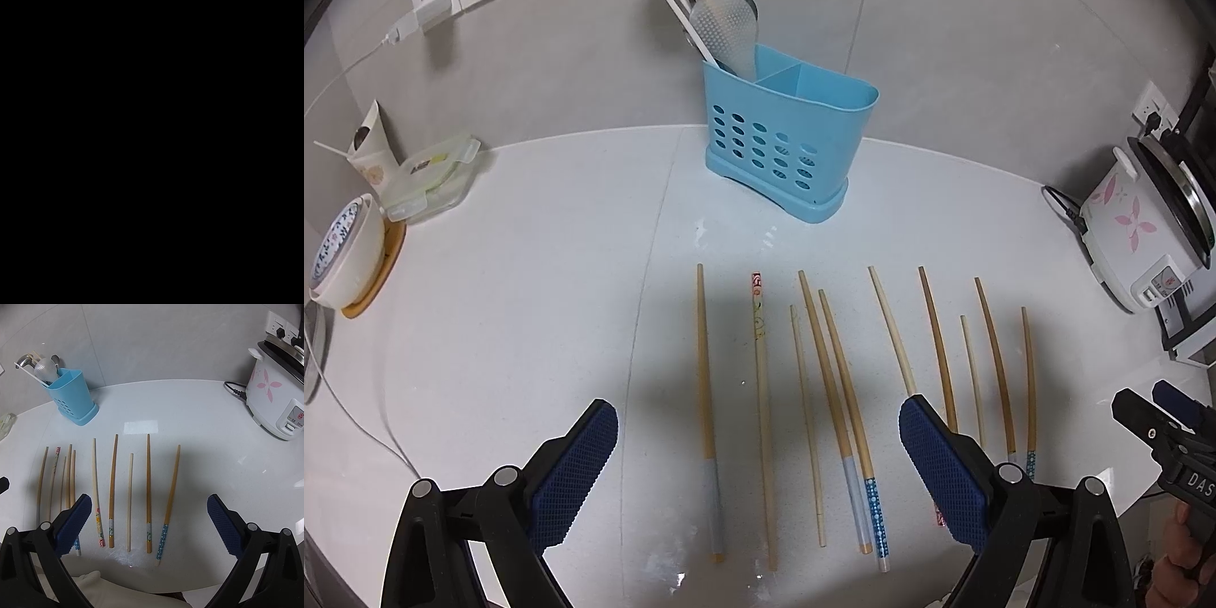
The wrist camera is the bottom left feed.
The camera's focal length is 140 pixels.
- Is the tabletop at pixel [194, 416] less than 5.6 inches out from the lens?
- No.
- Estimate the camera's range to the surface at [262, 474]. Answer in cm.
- 25.5 centimetres.
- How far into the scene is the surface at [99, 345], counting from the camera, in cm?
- 29.8 centimetres.
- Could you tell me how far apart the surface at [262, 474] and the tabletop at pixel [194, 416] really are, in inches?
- 8.8 inches.
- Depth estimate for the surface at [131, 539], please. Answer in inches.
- 8.6 inches.
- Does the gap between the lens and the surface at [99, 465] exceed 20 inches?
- No.
